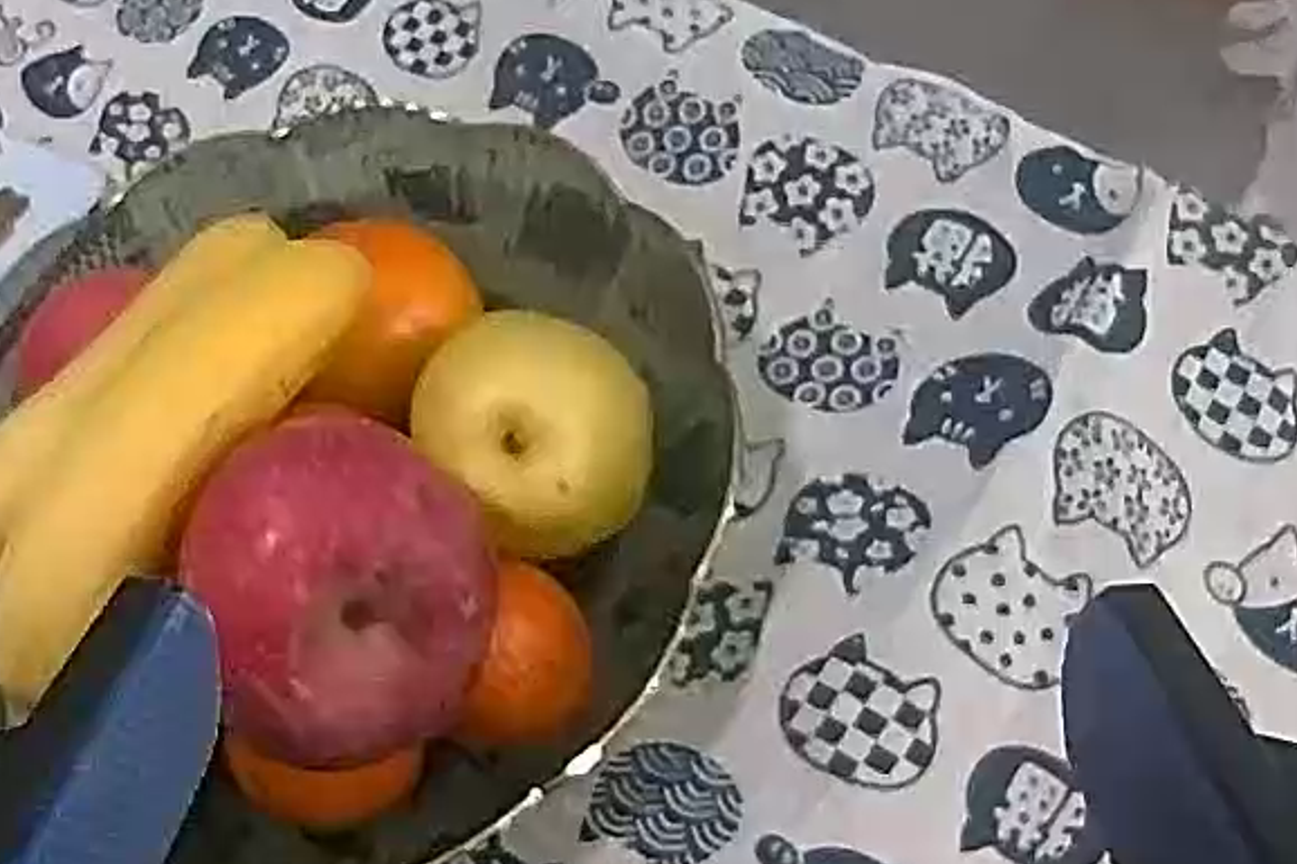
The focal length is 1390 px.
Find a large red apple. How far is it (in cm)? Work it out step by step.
Location: (344, 568)
Opposite edges: (285, 421), (398, 745)
Size in the image = √((398 - 285)² + (745 - 421)²) = 343 px
True size ≈ 7.1 cm
Depth = focal length × true size / size in the image = 1390 × 7.1 / 343 = 28.8 cm
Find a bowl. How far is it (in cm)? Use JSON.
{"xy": [532, 214], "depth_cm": 44.3}
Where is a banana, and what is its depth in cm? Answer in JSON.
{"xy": [245, 346], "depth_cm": 30.6}
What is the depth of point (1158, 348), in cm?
36.7
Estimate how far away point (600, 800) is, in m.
0.324
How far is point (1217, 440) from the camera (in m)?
0.356
